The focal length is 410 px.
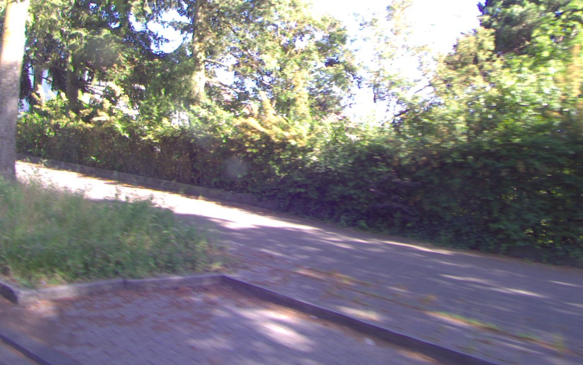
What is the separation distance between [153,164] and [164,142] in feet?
2.53

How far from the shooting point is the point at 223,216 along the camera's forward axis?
8.60 m

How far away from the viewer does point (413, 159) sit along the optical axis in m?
8.23

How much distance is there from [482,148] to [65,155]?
1603 cm

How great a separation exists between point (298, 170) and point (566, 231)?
5757mm

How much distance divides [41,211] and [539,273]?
7.23 metres

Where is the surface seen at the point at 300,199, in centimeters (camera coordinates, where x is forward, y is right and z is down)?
(994, 21, 38)

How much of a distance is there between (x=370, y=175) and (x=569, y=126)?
11.9 feet

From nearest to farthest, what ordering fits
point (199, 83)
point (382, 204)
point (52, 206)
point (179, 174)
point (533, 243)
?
1. point (52, 206)
2. point (533, 243)
3. point (382, 204)
4. point (179, 174)
5. point (199, 83)

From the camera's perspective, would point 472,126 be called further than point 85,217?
Yes

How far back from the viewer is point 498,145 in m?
7.35

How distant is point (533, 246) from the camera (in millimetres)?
7416

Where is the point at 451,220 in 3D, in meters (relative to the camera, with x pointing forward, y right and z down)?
(8.11, 3.12, 0.70)

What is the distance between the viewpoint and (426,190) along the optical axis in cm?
829

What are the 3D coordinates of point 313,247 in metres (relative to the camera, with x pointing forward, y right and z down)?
(6.61, 0.34, 0.99)

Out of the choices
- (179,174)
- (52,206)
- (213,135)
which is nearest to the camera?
(52,206)

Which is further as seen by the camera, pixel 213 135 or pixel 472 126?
pixel 213 135

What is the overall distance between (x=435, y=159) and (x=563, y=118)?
2160 mm

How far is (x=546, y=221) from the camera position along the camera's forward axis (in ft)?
23.4

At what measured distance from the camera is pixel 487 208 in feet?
25.4

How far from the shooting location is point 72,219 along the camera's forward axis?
515 centimetres

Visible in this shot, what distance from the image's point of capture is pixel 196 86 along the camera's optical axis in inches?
534

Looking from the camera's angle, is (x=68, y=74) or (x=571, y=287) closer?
(x=571, y=287)
